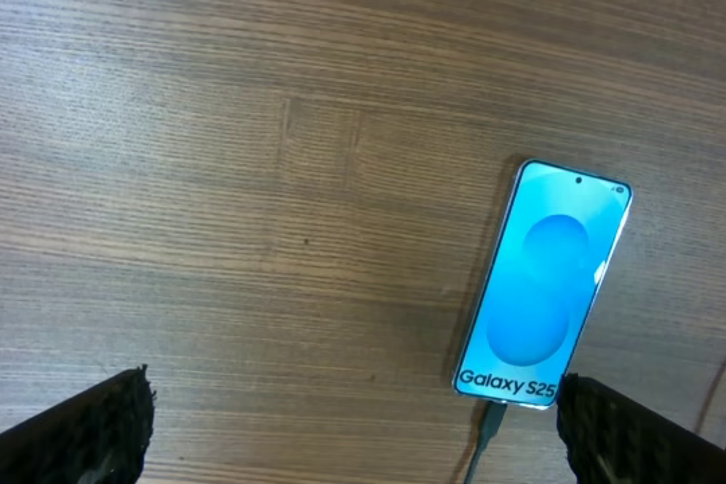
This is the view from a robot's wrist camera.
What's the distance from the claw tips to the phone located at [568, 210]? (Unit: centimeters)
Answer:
19.6 cm
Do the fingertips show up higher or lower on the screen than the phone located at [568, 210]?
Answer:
lower
